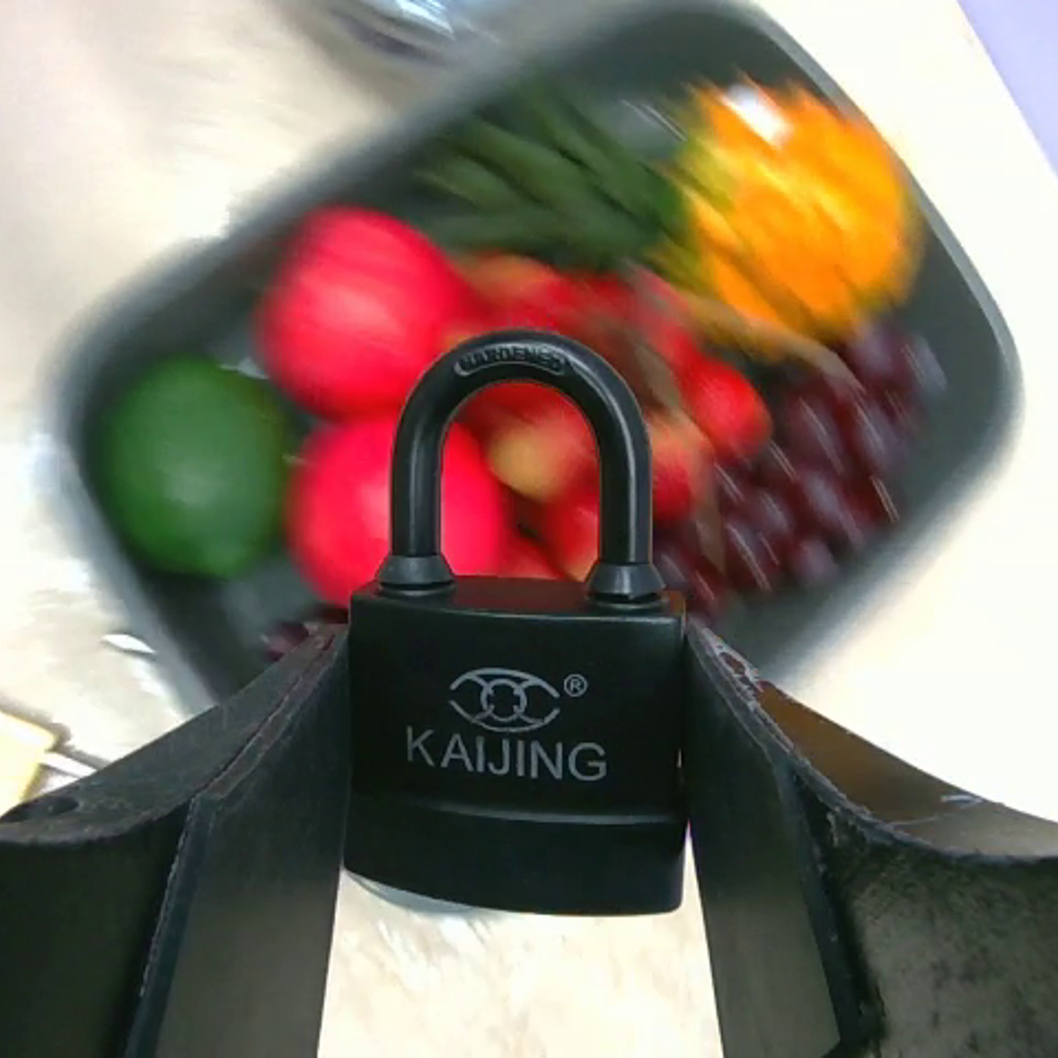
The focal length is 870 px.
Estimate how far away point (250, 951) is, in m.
0.085
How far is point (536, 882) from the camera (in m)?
0.129
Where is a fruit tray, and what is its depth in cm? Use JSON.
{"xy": [640, 54], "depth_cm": 37.3}
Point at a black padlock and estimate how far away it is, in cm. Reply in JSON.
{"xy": [514, 704], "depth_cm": 12.4}
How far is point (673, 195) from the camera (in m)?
0.325
